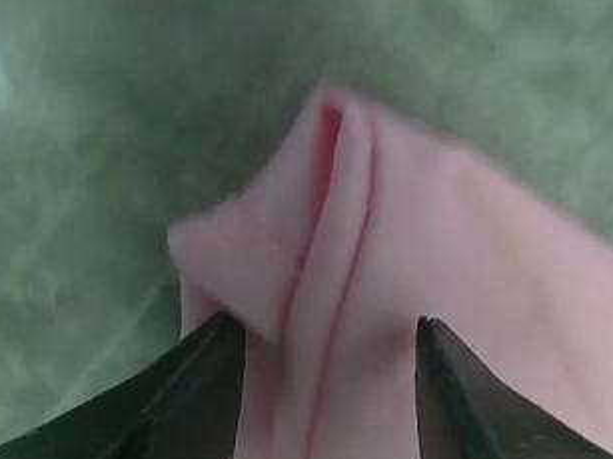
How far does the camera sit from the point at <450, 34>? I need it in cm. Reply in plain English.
The distance between the lens and the point at <450, 34> is 13.7 centimetres.

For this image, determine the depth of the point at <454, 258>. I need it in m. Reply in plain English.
From the viewpoint of this photo, the point at <454, 258> is 0.159 metres away.

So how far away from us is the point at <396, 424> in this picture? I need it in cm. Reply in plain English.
The camera sees the point at <396, 424> at a depth of 17.0 centimetres.

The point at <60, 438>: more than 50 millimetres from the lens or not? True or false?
true

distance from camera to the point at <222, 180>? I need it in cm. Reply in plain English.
The point at <222, 180> lies at roughly 14.1 centimetres from the camera.

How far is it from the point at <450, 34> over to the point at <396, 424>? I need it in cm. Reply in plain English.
The point at <450, 34> and the point at <396, 424> sit about 8.4 centimetres from each other.

